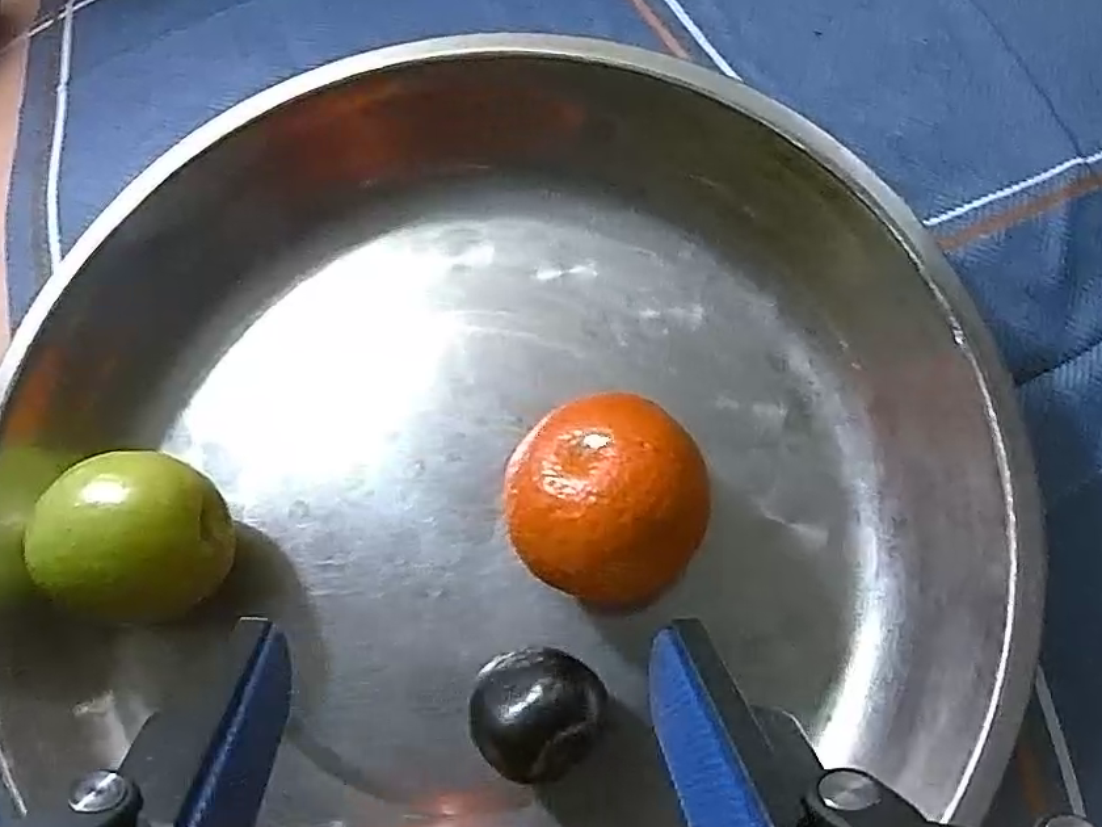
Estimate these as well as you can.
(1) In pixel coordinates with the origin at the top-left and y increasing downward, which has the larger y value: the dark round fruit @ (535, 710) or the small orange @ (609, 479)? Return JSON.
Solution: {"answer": "the dark round fruit"}
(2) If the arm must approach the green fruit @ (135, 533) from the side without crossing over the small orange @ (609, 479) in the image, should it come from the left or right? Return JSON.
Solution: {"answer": "left"}
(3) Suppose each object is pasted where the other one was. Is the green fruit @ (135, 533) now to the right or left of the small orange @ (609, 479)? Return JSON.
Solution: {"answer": "right"}
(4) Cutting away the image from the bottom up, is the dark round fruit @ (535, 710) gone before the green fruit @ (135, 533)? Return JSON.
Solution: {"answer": "yes"}
